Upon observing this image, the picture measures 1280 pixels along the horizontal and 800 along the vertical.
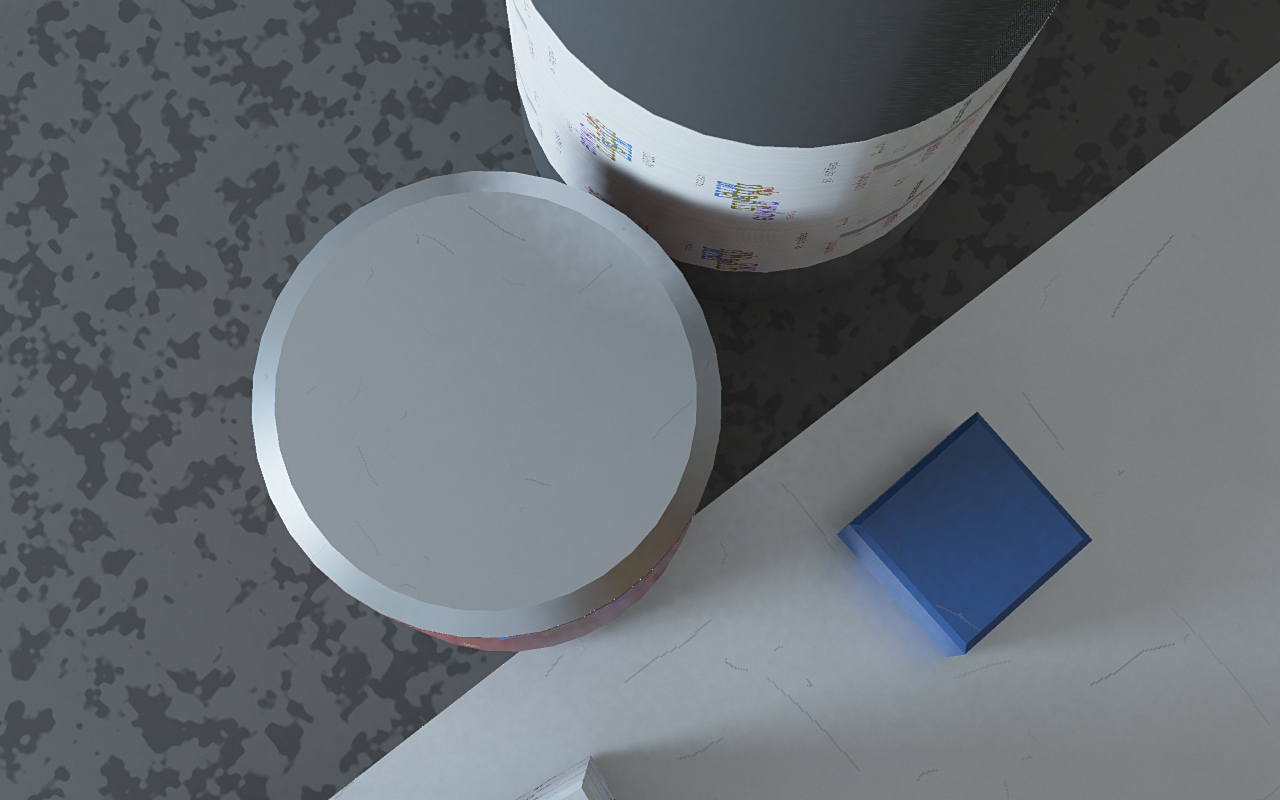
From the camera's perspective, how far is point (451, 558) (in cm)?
44.3

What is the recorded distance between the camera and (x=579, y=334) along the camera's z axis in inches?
17.58

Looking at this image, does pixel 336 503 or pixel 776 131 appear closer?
pixel 776 131

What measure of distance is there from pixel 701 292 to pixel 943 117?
144 mm

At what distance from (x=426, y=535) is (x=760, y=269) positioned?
102mm

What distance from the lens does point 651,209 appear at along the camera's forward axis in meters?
0.479

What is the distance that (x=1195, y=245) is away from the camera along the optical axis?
561mm

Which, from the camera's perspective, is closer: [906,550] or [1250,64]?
[906,550]

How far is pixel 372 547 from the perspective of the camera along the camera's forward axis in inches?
17.43

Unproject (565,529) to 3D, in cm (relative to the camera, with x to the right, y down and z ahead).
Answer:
(-1.2, 2.0, 44.3)

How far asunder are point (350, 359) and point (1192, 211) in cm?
19.5

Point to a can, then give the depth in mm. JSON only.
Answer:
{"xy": [488, 409], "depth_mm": 445}

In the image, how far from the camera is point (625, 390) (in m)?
0.446

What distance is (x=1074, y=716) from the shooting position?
21.68 inches

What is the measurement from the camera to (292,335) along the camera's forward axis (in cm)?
44.6

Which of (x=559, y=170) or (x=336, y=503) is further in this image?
(x=559, y=170)

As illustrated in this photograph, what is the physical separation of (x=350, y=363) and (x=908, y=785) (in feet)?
0.533

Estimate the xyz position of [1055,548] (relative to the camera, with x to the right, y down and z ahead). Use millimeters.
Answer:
(76, 27, 522)
